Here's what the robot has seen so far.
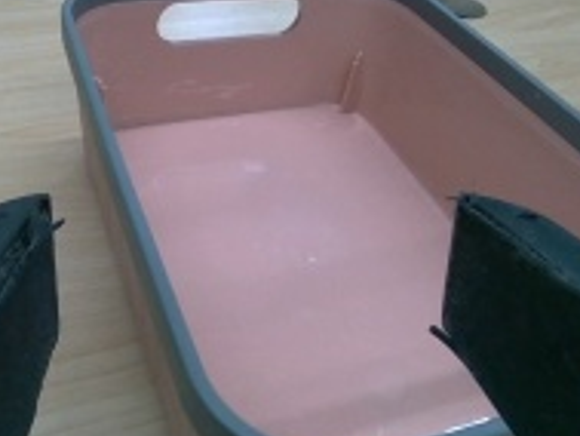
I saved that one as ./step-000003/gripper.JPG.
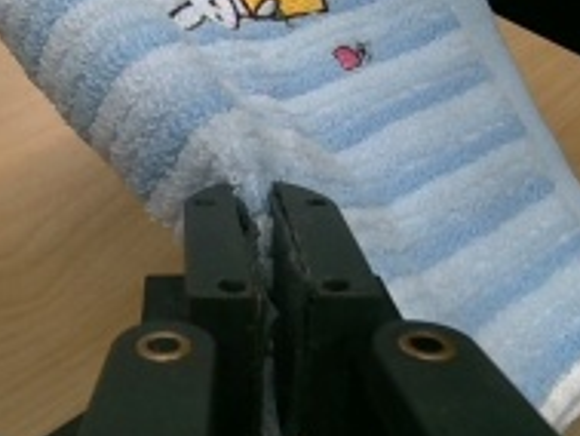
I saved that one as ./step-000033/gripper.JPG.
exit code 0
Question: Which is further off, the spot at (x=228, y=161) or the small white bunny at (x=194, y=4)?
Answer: small white bunny at (x=194, y=4)

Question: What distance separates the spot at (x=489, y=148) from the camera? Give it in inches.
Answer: 7.7

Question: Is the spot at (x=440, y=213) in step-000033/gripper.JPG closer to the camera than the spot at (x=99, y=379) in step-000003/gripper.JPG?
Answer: Yes.

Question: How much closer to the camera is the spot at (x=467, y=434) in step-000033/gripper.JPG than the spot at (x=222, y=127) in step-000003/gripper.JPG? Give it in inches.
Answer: 13.0

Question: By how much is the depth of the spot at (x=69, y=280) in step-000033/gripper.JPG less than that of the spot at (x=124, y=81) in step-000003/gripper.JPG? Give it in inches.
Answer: 3.7

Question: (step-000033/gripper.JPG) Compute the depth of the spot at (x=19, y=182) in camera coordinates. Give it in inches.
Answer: 11.4

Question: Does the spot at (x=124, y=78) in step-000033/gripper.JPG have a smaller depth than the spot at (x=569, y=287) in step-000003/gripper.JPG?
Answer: No.

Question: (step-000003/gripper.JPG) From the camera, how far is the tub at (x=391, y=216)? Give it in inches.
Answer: 14.2

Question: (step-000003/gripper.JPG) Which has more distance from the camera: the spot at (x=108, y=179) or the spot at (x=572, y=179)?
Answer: spot at (x=572, y=179)

